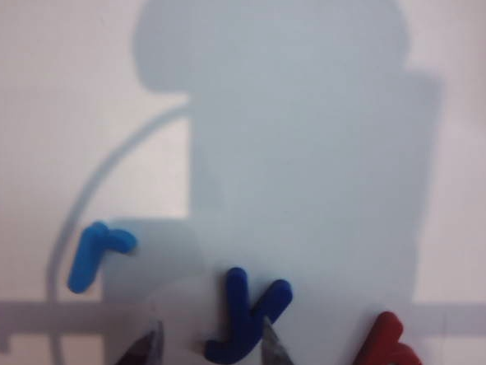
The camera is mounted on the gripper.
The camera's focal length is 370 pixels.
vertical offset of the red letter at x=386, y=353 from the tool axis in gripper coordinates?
down: 3.0 centimetres

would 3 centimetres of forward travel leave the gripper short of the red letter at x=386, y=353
no

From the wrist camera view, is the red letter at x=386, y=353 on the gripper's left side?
no

